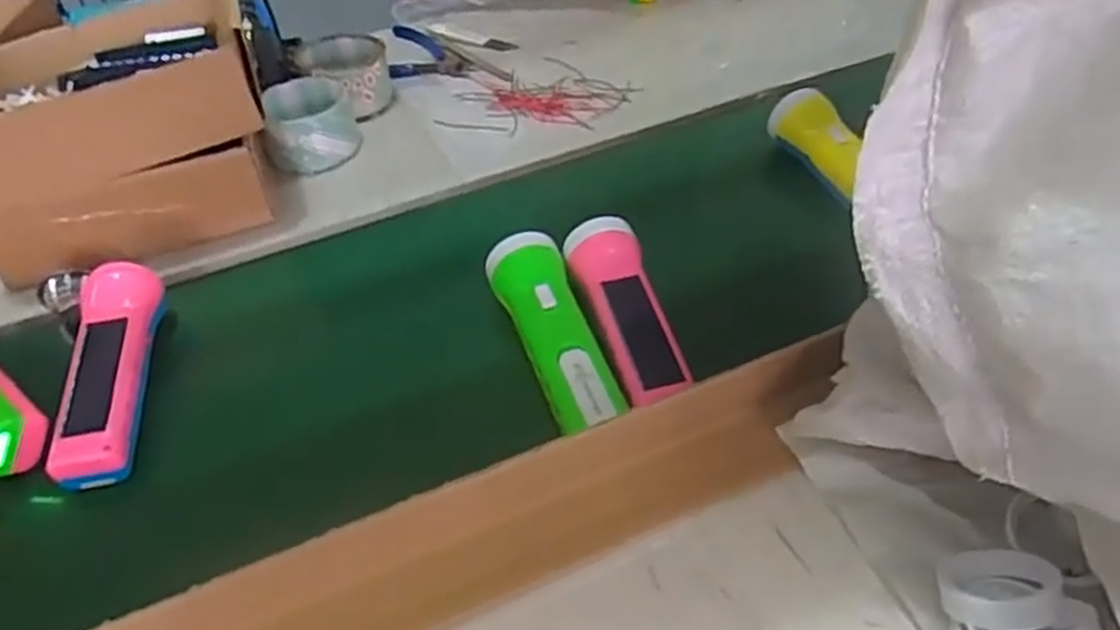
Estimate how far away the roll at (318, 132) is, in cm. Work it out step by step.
Endpoints: (264, 132), (361, 132)
Actual span ≈ 8.7 cm
Apparent span = 361 - 264 = 97 px
Focal length ≈ 800 px
Distance = focal length * actual span / apparent span = 800 * 8.7 / 97 = 71.8 cm
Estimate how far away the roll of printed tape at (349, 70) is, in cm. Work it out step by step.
Endpoints: (295, 65), (388, 65)
Actual span ≈ 9.1 cm
Apparent span = 388 - 295 = 93 px
Distance = focal length * actual span / apparent span = 800 * 9.1 / 93 = 78.3 cm
